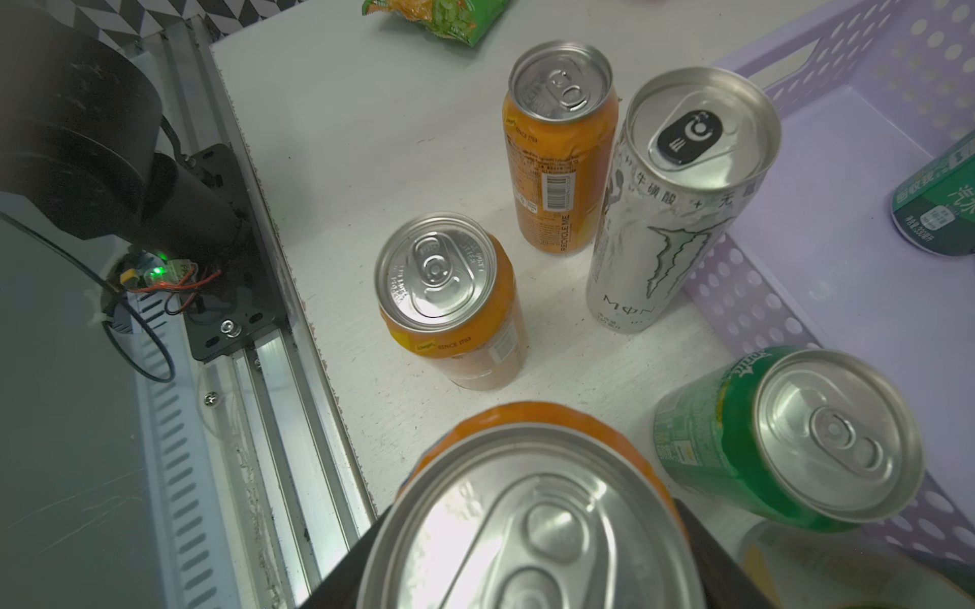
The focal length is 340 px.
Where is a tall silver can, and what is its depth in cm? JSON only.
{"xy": [702, 128], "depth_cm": 12.6}
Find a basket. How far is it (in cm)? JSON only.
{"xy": [814, 275], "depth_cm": 25.5}
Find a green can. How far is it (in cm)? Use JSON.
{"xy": [790, 434], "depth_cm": 12.1}
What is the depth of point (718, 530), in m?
0.209
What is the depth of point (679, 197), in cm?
12.1
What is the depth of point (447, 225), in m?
0.153
